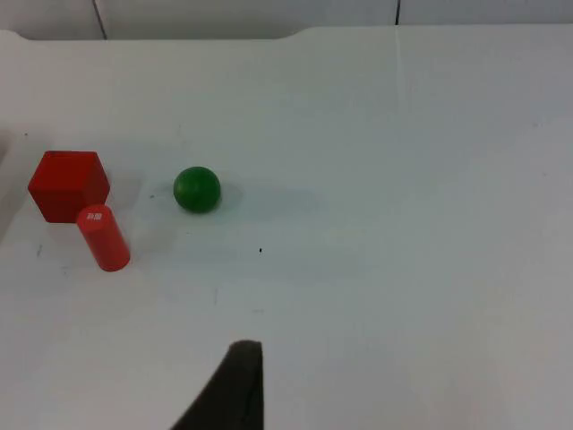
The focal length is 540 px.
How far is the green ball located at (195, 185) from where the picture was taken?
19.8in.
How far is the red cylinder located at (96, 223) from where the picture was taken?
17.5in.
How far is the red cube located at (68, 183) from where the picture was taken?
19.4in.
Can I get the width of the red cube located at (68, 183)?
2.9in.
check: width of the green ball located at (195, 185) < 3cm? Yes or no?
No.
